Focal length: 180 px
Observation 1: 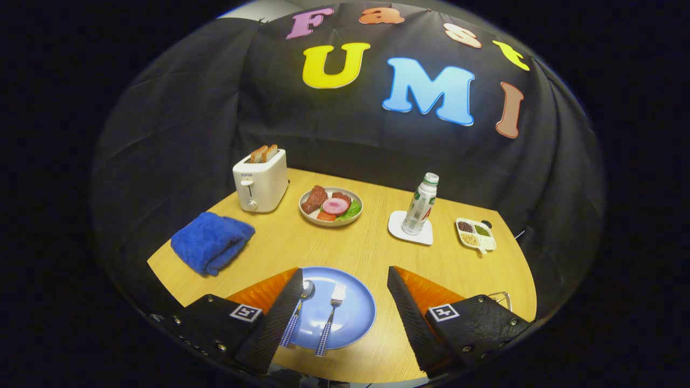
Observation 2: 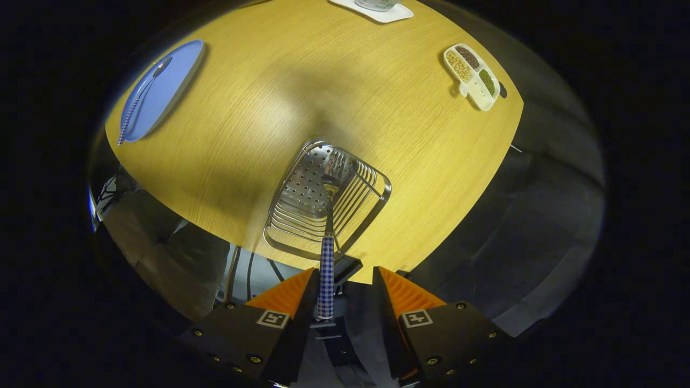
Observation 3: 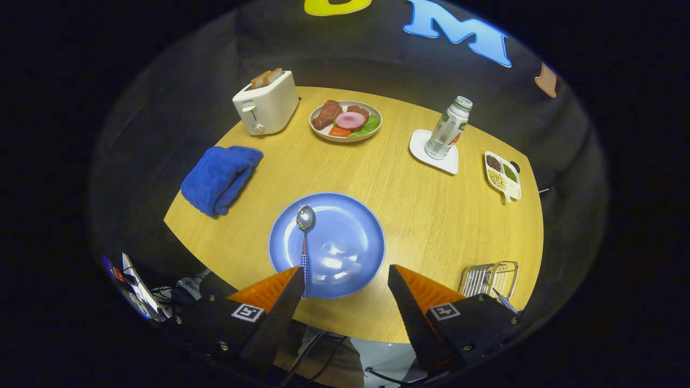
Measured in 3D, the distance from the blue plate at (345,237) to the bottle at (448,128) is 34.0 centimetres.
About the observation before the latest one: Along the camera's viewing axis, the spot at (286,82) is 15.8 centimetres out.
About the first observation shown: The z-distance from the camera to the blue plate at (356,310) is 26.6 centimetres.
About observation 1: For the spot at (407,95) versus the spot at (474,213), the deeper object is the spot at (474,213).
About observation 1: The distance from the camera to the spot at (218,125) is 69.0 centimetres.
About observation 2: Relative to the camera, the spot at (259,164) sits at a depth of 19.9 centimetres.
